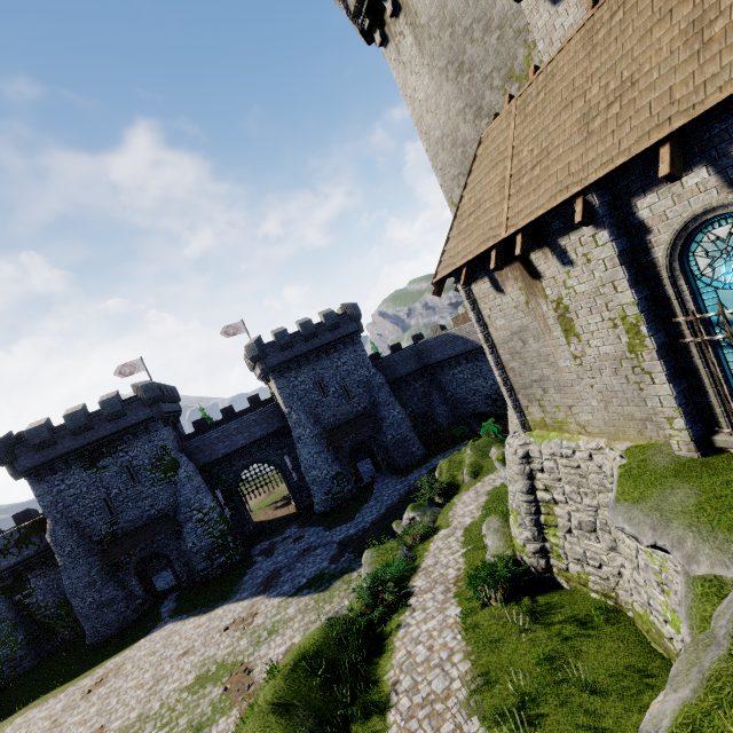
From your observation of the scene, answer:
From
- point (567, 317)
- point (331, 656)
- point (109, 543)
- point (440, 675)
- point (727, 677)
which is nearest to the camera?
point (727, 677)

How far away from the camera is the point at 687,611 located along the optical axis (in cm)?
518

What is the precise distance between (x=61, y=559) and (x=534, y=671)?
3408 cm

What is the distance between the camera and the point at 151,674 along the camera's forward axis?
20.6m

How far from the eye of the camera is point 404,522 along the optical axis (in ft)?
68.1

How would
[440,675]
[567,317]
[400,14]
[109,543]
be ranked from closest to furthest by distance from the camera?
[567,317]
[440,675]
[400,14]
[109,543]

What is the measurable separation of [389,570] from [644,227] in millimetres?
15127

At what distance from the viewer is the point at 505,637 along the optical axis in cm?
1011

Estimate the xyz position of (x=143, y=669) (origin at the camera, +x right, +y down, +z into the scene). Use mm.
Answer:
(-12973, 17642, 21344)

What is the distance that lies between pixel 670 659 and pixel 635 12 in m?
12.9

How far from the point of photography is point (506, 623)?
10508mm

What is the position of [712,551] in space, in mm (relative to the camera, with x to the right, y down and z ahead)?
(5074, 2709, 5367)

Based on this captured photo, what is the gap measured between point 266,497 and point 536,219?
5330 centimetres

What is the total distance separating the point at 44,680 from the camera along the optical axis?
25406mm

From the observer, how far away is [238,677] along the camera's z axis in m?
17.4

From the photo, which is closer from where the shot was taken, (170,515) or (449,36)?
(449,36)

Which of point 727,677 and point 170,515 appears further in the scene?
point 170,515

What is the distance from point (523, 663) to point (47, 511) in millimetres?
34635

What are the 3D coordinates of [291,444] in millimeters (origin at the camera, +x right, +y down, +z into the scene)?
(-7733, 8088, 37781)

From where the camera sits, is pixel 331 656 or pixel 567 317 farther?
pixel 331 656

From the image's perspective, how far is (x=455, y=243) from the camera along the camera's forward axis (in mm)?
11148

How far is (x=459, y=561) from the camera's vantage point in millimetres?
14828

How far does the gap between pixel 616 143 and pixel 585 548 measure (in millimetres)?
9801
